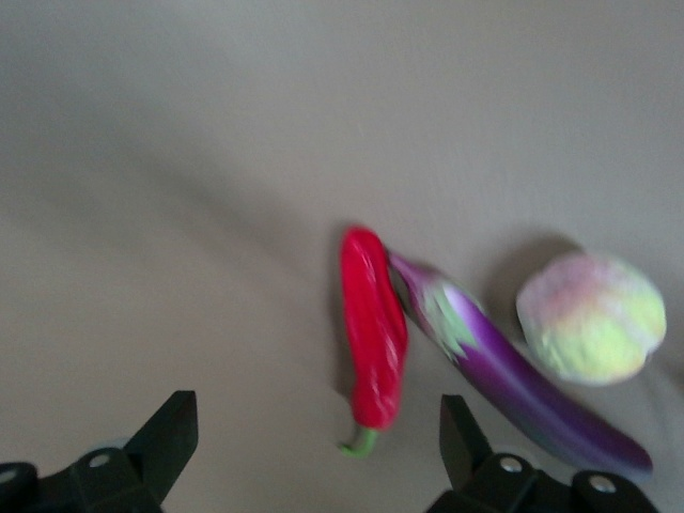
1. is the purple eggplant at (513, 375) closer than 0.4 m to the camera
A) Yes B) No
A)
2. What's the camera depth reading for the chili at (374, 331)?
A) 0.17 m B) 0.07 m C) 0.26 m D) 0.11 m
C)
3. How far does the peach at (590, 317) lie from the point of view of this shot?
A) 0.10 m B) 0.22 m
B)
4. distance from camera to point (219, 488)?
A) 0.32 m B) 0.57 m
A)
5. Measure the chili at (374, 331) to the peach at (590, 317), straight line.
A) 0.08 m B) 0.12 m
B)
6. What's the range from the camera to point (431, 152)?
A) 0.26 m B) 0.13 m
A)
7. What's the depth of point (36, 98) in this frame?
A) 1.00 m B) 2.00 m C) 0.50 m D) 0.25 m
D)
8. Checking: how far is point (607, 24) from my camera right now?
A) 0.24 m B) 0.11 m C) 0.05 m
A)
